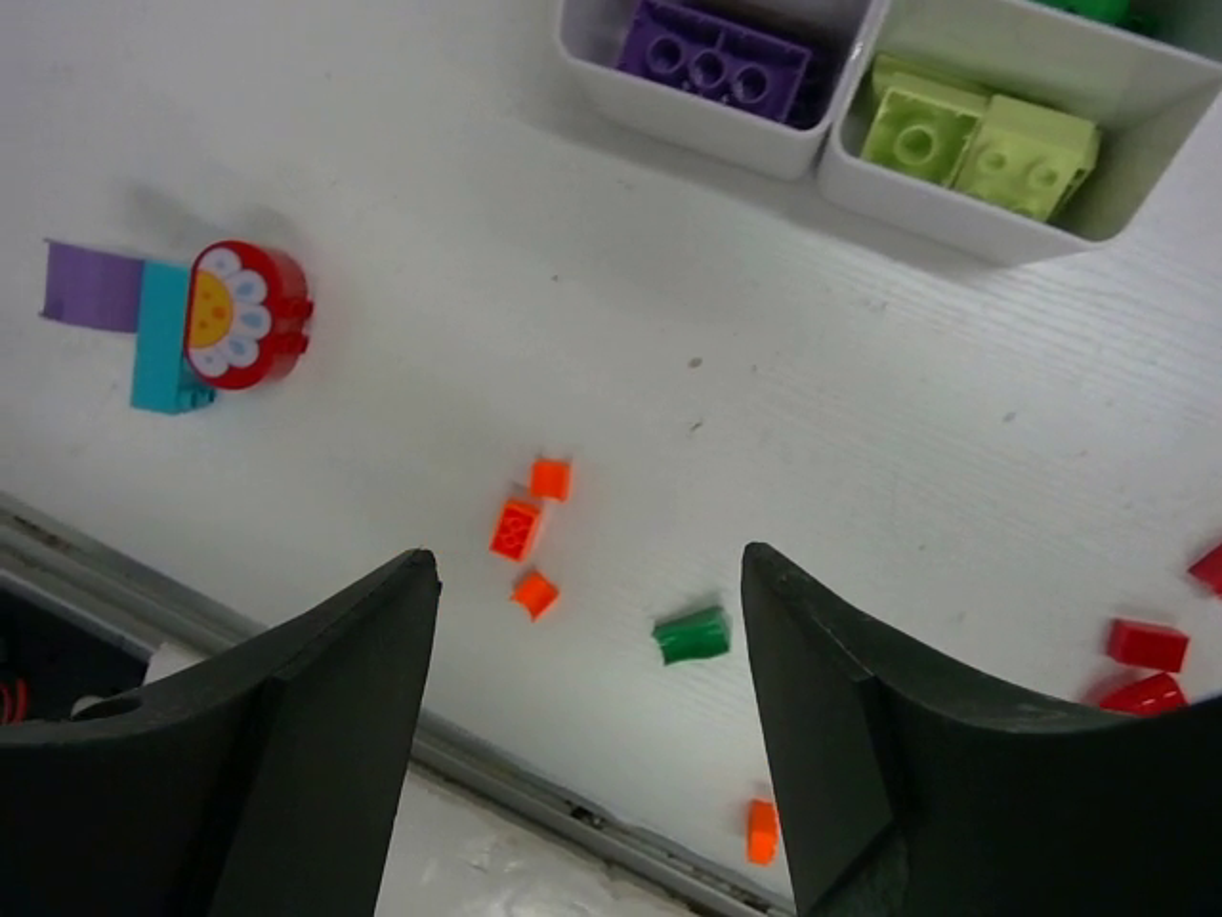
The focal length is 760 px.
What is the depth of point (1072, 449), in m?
0.302
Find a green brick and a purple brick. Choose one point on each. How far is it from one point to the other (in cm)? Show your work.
Green brick: at (927, 123), depth: about 24.3 cm
Purple brick: at (707, 56), depth: about 26.2 cm
Gap across the image: about 7.6 cm
Depth gap = 26.2 - 24.3 = 1.9 cm
Distance = sqrt(gap across the image^2 + depth gap^2) = sqrt(7.6^2 + 1.9^2) = 7.8 cm
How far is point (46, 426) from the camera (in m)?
0.380
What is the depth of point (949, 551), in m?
0.316
